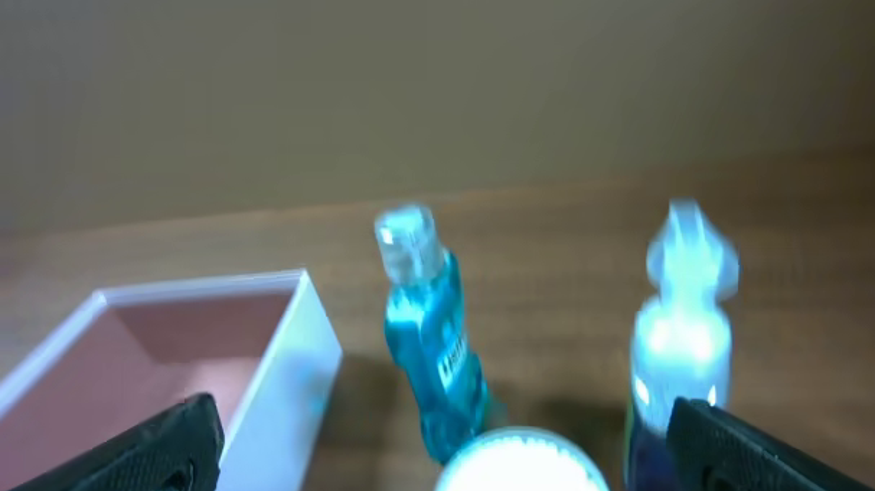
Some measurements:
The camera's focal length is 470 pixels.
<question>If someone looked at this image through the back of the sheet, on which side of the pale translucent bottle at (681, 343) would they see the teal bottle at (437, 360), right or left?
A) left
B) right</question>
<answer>B</answer>
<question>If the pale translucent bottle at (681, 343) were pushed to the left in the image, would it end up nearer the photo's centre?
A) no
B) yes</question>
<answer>B</answer>
